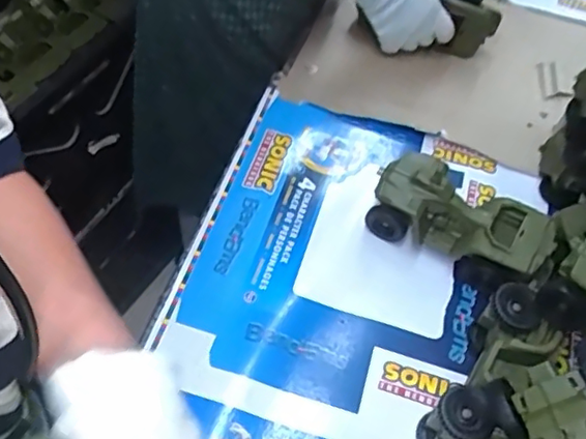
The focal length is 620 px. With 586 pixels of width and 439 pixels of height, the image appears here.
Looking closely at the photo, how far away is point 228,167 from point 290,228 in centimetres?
10.5

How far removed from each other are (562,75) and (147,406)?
0.733 m

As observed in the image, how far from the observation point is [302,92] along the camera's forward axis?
0.776m

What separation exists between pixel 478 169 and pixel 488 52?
209mm

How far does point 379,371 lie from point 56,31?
0.656m

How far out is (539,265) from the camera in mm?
577

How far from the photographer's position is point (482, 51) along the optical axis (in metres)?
0.841

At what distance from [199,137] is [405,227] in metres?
0.427

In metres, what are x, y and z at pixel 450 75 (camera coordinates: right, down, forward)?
(0.213, -0.195, 0.832)

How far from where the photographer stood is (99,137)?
94.4cm

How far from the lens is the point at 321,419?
542 mm

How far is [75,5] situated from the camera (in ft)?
3.040

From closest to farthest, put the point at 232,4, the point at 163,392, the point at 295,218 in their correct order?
1. the point at 163,392
2. the point at 295,218
3. the point at 232,4

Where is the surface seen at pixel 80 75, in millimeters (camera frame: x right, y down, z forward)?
(-291, -198, 843)

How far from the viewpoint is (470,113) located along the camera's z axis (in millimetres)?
806

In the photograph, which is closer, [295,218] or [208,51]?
[295,218]

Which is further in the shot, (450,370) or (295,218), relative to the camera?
(295,218)

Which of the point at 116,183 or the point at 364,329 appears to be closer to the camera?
the point at 364,329

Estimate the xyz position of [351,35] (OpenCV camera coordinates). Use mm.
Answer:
(80, -252, 845)

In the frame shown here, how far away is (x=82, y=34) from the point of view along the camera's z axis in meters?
0.877

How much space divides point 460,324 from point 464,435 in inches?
6.09

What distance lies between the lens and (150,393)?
267 millimetres

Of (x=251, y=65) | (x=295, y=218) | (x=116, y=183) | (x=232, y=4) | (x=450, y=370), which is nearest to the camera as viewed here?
(x=450, y=370)
